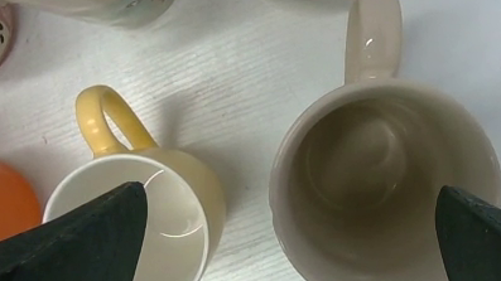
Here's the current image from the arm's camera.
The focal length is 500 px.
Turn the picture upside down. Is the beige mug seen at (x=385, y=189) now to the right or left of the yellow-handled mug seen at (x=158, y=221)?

Left.

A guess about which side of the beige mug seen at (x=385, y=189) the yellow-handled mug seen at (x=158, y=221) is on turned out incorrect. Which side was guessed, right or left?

Right.

